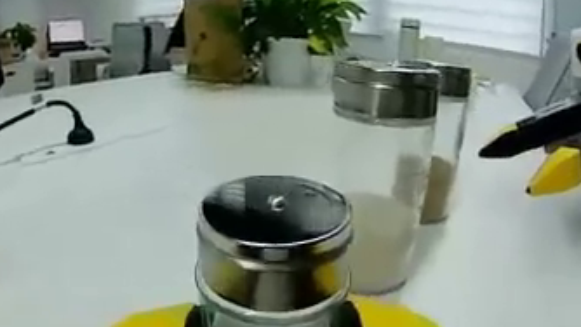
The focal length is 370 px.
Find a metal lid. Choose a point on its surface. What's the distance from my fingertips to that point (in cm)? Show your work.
Where the fingertips would meet: pixel (269, 285), depth ≈ 12.4 cm
Metal lid: pixel (374, 91), depth ≈ 16.2 cm
Forward = object depth - fingertip depth = 16.2 - 12.4 = 3.8 cm
Right of the fingertips ≈ 4.7 cm
Down from the fingertips ≈ -7.4 cm
Total distance = √(forward² + right² + down²) = √(3.8² + 4.7² + (-7.4)²) = 9.6 cm
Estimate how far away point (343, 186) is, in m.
0.181
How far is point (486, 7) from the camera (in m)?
1.921
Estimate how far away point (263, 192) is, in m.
0.108
